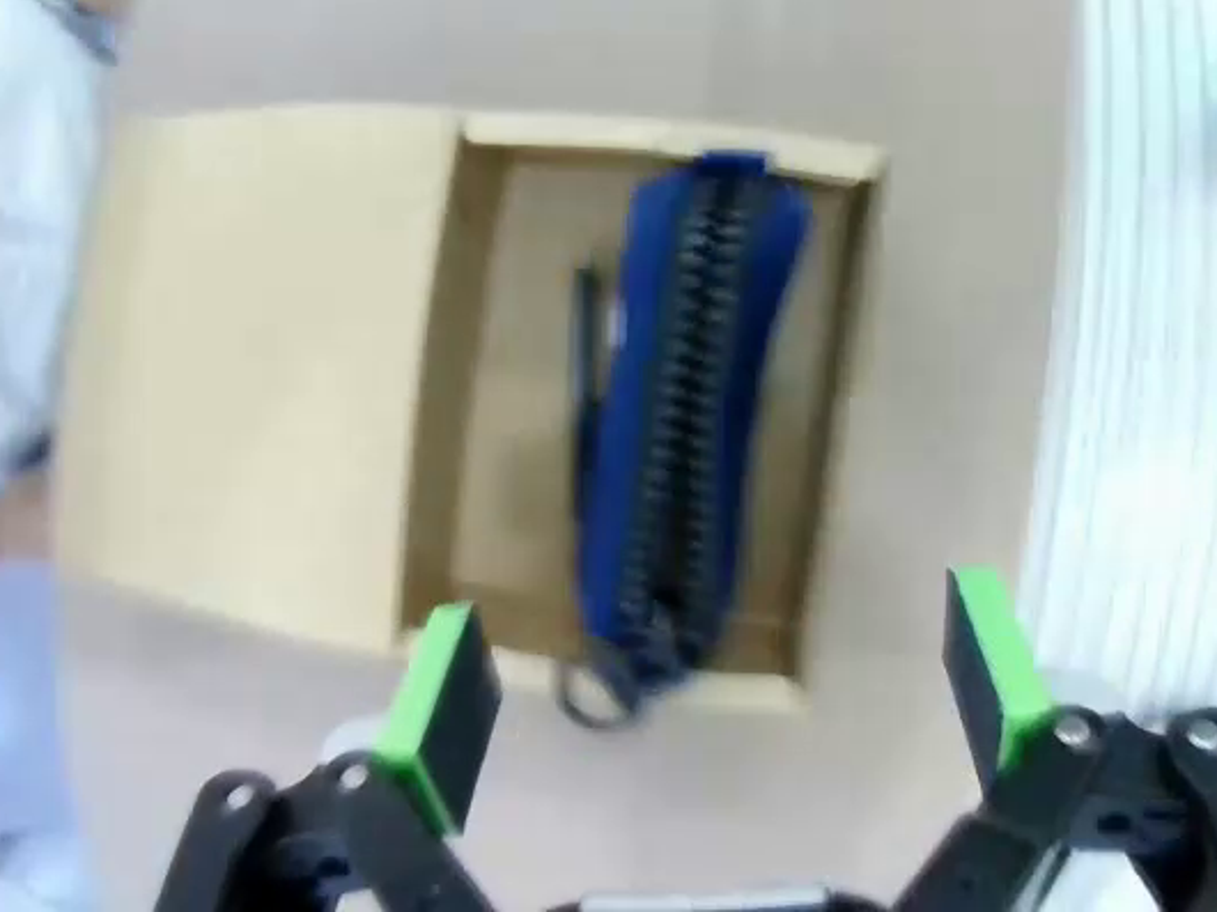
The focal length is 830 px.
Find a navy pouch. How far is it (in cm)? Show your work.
Pixel: (690, 407)
Edge pixels: (606, 684), (712, 155)
Size in pixels = √((712 − 606)² + (684 − 155)²) = 540 px
Physical size ≈ 21.9 cm
Depth = focal length × physical size ÷ size in pixels = 830 × 21.9 ÷ 540 = 33.7 cm
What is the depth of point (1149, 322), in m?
0.557
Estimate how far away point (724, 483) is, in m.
0.328
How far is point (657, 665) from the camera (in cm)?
32.4
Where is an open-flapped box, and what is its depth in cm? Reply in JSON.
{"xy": [265, 382], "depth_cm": 33.7}
